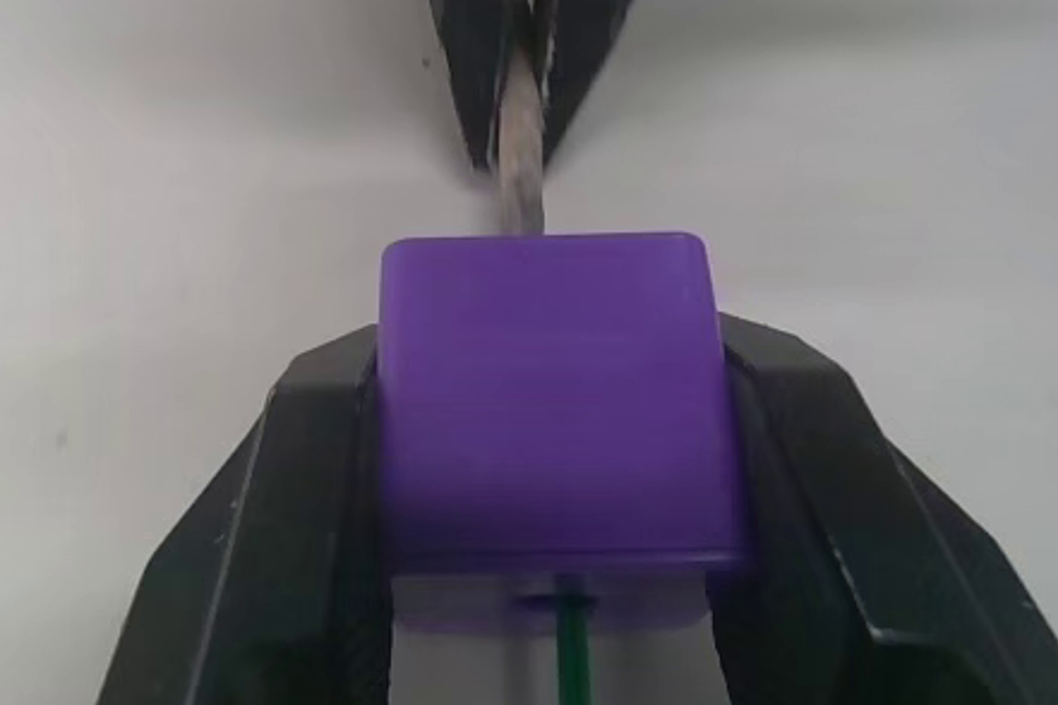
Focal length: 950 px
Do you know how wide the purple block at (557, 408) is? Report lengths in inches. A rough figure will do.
1in
